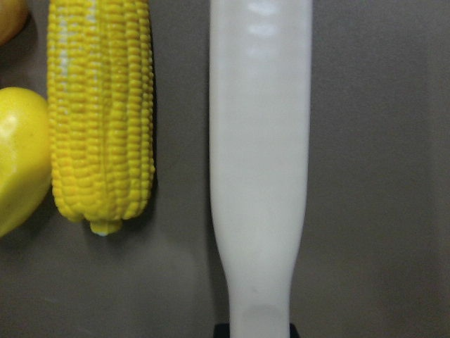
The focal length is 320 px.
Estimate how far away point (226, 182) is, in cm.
11.2
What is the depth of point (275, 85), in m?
0.106
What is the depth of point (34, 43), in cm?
19.8
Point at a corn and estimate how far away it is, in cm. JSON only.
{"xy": [99, 54], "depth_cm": 15.0}
